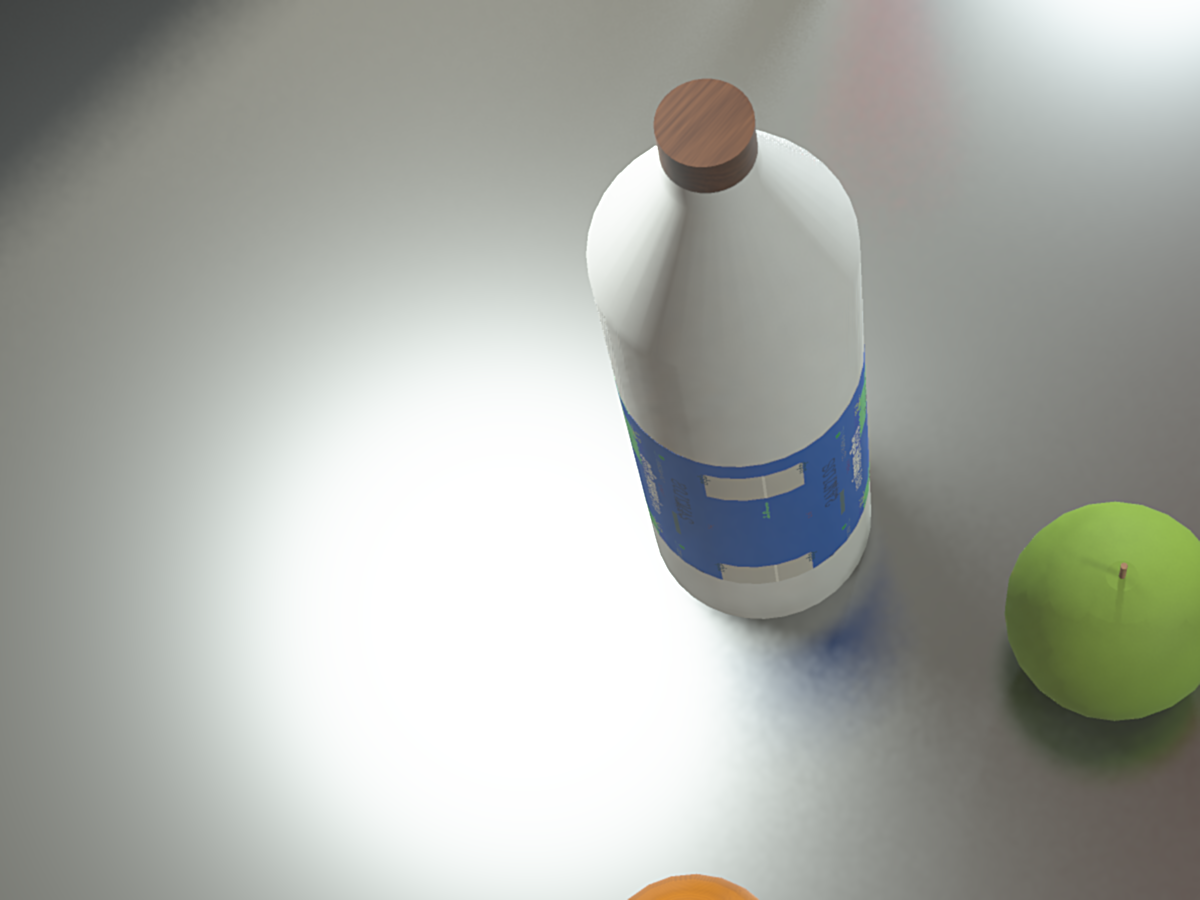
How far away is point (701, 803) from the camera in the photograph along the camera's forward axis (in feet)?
3.27

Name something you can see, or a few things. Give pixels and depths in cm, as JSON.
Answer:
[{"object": "bottle", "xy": [738, 354], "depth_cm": 80.8}]

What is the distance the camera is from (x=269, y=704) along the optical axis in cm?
103.3

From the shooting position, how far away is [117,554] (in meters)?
1.07

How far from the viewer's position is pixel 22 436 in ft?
3.59

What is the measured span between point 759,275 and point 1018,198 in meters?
0.32

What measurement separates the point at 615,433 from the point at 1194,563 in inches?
9.73

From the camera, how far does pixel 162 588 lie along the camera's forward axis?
3.473 ft

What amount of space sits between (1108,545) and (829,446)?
120 millimetres

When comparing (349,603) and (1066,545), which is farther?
(349,603)

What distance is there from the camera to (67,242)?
1.13 metres

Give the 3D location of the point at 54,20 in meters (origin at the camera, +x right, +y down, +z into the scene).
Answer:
(-0.249, -0.196, 1.176)

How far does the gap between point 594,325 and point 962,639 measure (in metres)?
0.20

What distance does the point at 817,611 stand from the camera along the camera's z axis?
1023 millimetres

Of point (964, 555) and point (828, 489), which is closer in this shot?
point (828, 489)

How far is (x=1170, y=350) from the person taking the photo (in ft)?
3.45

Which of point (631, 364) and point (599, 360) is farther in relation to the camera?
point (599, 360)

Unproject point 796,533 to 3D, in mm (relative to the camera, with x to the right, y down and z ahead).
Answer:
(72, 31, 948)
